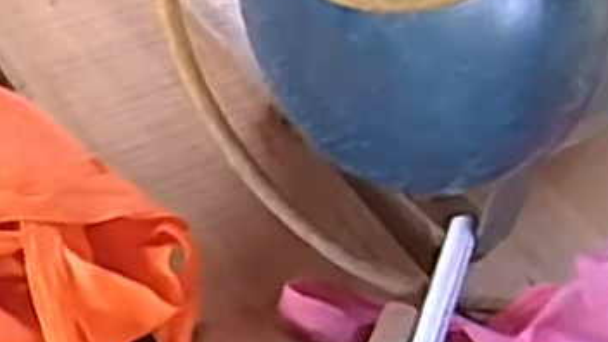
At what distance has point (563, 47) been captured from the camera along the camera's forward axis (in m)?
0.725

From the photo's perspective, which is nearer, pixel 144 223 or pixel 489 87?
pixel 489 87

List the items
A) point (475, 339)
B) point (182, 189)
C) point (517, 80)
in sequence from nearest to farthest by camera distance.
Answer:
1. point (517, 80)
2. point (475, 339)
3. point (182, 189)

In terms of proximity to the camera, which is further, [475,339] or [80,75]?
[80,75]

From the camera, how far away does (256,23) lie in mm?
863

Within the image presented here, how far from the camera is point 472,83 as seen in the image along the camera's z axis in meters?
0.745

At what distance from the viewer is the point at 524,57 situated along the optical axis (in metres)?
0.730

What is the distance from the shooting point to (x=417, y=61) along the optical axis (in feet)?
2.462

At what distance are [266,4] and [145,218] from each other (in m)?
0.174

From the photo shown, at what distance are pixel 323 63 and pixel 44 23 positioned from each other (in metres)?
0.335

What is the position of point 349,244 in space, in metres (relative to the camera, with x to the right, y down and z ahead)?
(0.035, 0.056, 0.901)

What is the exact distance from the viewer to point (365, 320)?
84.4 cm

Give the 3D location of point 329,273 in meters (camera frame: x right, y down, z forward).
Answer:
(0.019, 0.077, 0.879)

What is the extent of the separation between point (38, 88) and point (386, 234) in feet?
1.039

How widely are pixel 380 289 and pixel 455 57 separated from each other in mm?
198

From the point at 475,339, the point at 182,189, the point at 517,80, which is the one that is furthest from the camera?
the point at 182,189

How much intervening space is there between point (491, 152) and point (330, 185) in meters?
0.205

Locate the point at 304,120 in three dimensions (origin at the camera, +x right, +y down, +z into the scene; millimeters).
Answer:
(0, -37, 866)

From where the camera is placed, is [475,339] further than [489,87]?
Yes

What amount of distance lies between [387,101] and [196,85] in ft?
0.414

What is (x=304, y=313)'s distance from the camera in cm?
83.2

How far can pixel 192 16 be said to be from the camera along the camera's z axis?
1.088m

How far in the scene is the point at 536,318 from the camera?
2.696ft
